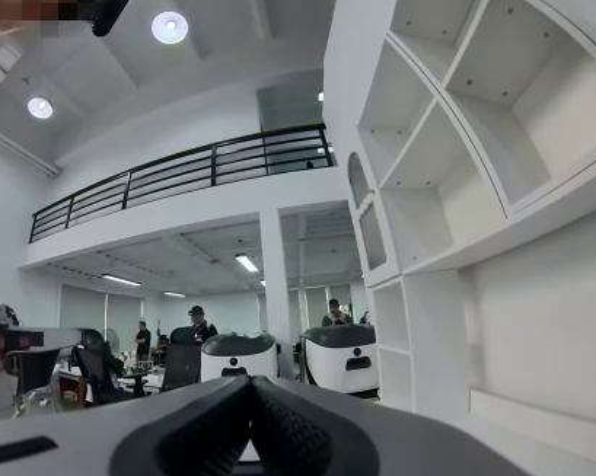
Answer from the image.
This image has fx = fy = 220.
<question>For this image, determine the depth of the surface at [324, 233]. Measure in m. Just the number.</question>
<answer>3.457</answer>
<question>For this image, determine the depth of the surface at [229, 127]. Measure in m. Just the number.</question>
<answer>3.111</answer>
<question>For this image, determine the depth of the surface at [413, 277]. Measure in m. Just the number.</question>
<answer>0.676</answer>
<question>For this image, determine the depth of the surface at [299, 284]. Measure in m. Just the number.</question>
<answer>5.100</answer>
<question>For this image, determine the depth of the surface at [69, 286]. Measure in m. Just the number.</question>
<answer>3.290</answer>
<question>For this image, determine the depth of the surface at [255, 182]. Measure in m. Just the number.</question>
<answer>2.458</answer>
